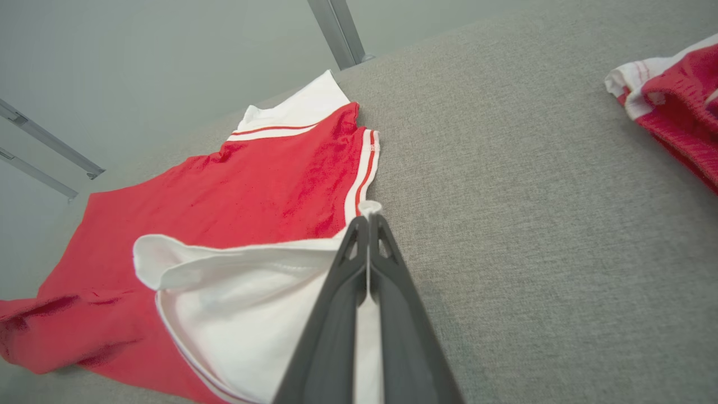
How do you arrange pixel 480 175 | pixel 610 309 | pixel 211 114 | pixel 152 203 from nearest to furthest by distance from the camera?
pixel 610 309, pixel 480 175, pixel 152 203, pixel 211 114

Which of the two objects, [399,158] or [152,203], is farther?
[152,203]

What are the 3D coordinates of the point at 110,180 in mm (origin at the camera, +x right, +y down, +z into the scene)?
(-428, -33, 464)

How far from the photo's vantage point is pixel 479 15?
1.859ft

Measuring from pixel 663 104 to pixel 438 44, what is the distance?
0.233 meters

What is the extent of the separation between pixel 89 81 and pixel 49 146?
0.390 meters

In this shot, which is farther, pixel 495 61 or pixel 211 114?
pixel 211 114

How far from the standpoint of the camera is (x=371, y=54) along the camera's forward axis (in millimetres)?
644

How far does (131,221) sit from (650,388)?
0.454 metres

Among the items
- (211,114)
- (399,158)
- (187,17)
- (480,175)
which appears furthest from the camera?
(211,114)

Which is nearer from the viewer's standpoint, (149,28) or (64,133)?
(149,28)

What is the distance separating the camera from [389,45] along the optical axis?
628 mm

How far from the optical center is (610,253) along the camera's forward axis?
13.5 centimetres

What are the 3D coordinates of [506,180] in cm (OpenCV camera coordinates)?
(9.5, -1.2, 17.7)

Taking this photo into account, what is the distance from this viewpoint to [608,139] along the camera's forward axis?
0.168m

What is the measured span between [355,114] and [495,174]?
5.20 inches

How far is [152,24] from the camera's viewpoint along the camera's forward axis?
0.595 meters

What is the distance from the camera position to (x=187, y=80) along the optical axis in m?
0.699

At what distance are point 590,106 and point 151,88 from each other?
92.0 cm

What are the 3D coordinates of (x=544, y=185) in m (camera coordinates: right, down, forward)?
(0.113, -0.009, 0.166)

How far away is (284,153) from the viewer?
0.883ft

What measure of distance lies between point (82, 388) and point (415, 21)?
2.444ft

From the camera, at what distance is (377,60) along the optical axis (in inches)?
14.07
